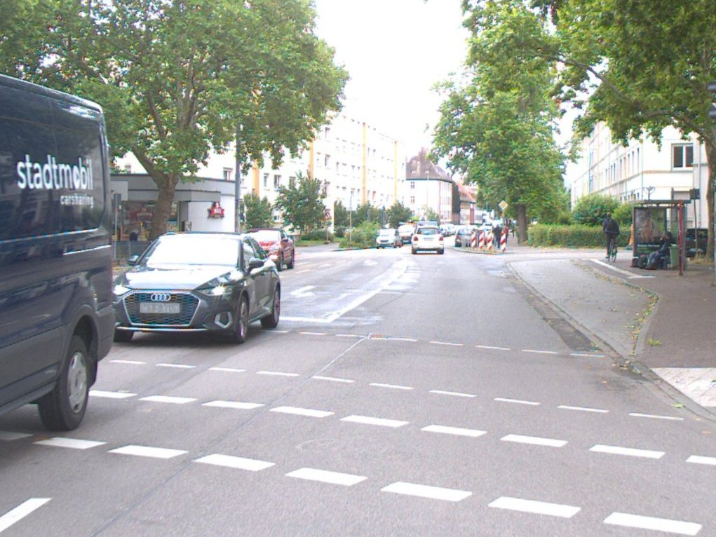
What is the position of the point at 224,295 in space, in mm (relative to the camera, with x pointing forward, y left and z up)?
(14937, 1748, -335)

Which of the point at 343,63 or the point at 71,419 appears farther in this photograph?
the point at 343,63

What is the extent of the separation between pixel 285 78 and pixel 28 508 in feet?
150

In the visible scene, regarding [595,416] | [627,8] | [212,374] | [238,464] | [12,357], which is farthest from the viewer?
[627,8]

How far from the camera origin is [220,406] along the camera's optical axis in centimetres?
1011

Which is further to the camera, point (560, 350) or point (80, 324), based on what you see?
point (560, 350)

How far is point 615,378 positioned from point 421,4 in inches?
610

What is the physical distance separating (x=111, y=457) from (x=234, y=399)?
9.15ft

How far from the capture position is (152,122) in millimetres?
64665

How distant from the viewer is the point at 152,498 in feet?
22.0

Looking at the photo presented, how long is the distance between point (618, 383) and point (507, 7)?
28.3m

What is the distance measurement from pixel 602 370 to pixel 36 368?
805cm

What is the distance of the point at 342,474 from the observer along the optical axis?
290 inches

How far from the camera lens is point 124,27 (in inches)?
2102

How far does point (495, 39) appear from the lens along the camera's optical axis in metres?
35.0

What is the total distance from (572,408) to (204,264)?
7786 millimetres

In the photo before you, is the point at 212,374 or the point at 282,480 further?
the point at 212,374

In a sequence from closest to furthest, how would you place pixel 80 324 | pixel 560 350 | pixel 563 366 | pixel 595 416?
1. pixel 80 324
2. pixel 595 416
3. pixel 563 366
4. pixel 560 350

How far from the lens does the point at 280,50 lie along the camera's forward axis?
50732mm

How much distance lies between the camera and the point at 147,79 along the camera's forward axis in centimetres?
5761

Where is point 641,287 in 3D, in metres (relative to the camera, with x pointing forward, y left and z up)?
(33.15, -8.36, -0.54)

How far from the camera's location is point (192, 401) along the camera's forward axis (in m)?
10.5

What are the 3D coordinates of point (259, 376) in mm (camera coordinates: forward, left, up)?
(12271, 1052, -1096)
